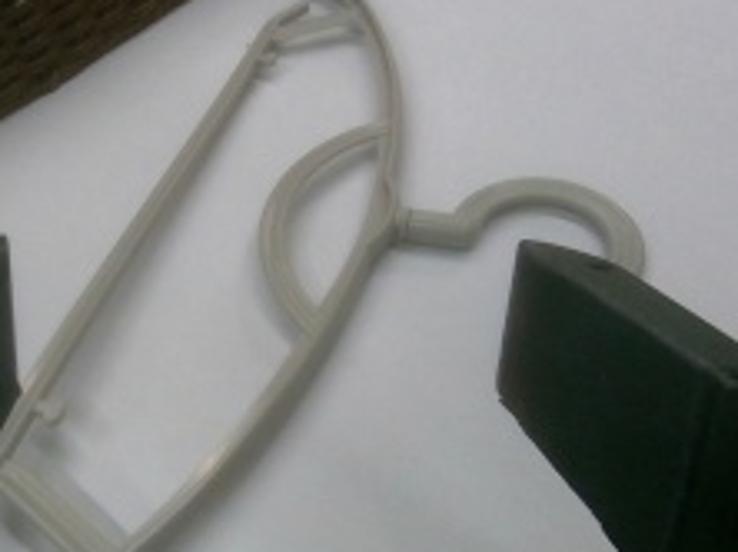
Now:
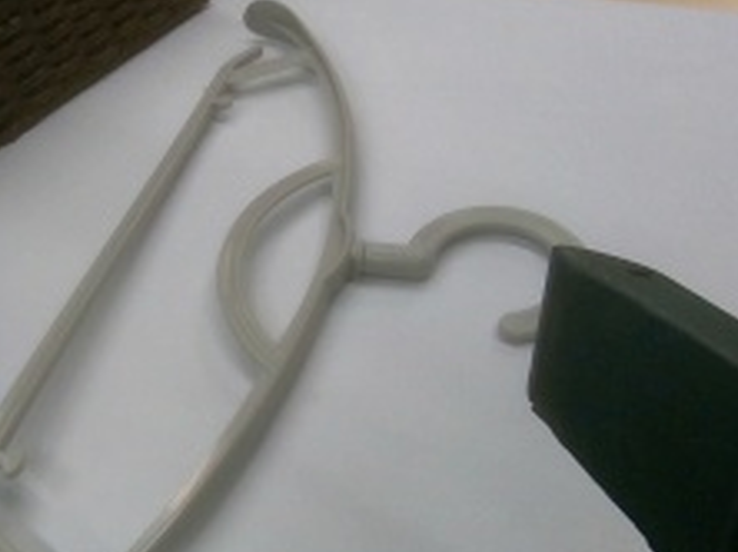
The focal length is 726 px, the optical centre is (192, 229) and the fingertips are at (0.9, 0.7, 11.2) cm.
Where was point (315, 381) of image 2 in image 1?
[354, 346]
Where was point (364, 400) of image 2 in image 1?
[402, 368]
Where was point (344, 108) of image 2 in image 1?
[391, 70]
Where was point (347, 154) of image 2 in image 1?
[394, 118]
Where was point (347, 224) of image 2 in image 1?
[391, 190]
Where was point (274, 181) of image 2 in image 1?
[318, 143]
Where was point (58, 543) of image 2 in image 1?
[96, 491]
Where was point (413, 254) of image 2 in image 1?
[459, 223]
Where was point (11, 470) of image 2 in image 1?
[52, 419]
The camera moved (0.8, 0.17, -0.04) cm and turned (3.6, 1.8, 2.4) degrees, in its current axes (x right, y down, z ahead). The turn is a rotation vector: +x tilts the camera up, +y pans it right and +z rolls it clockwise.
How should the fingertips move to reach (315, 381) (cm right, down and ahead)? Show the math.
In image 1: (354, 346)
Lens distortion: small
Without the rotation = (354, 346) rotated by (-3.6, -1.8, -2.4) degrees = (338, 386)
Disparity in x = 338 - 315 = 23 px
Pixels from centre = 338 - 192 = 146 px
Depth = (focal length * move right - pixels from centre * move ahead) / disparity = (726 * 0.8 - 146 * (-0.04)) / 23 = (580.8 - (-5.84)) / 23 = 586.64 / 23 = 25.5 cm
Right of the camera = (x - centre x) * depth / focal length = (315 - 192) * 25.5 / 726 = 4.3 cm
Down from the camera = (y - centre y) * depth / focal length = (381 - 229) * 25.5 / 726 = 5.3 cm
Offset = (right, down, depth) - fingertips = (4.3, 5.3, 25.5) - (0.9, 0.7, 11.2) = (3.4, 4.6, 14.3) cm
If I closed now, would that point be between the fingertips? no
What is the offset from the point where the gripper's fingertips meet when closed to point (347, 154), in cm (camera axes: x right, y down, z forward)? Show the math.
In image 1: (394, 118)
Lens distortion: small, but the point shifts too little to triangulate reliably
Depth: about 33.4 cm
Right of the camera = (x - centre x) * depth / focal length = (347 - 192) * 33.4 / 726 = 7.1 cm
Down from the camera = (y - centre y) * depth / focal length = (154 - 229) * 33.4 / 726 = -3.5 cm
Offset = (right, down, depth) - fingertips = (7.1, -3.5, 33.4) - (0.9, 0.7, 11.2) = (6.2, -4.2, 22.2) cm
If I closed now, would that point be between the fingertips? no
